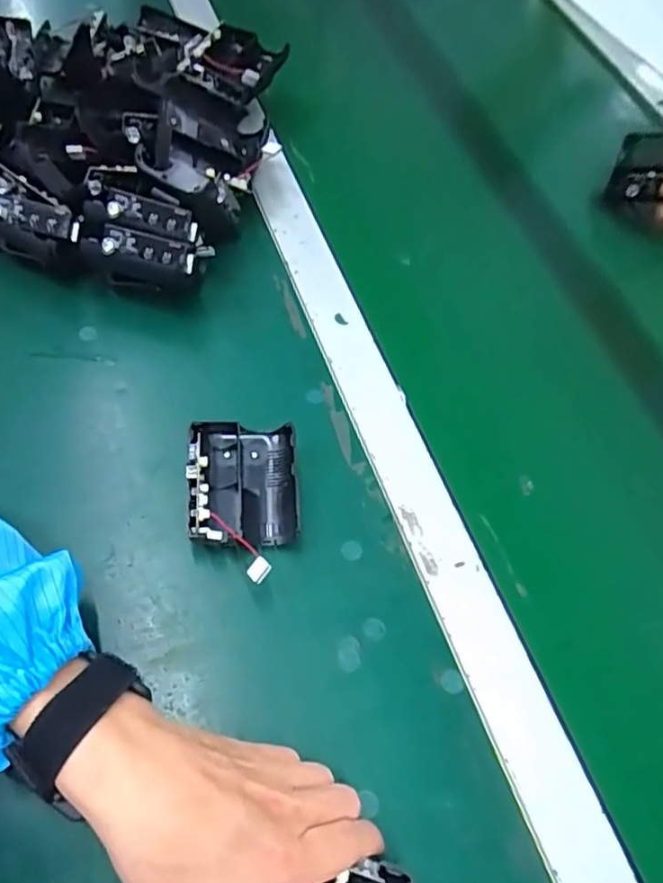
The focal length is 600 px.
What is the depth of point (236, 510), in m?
0.357
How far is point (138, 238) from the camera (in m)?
0.419
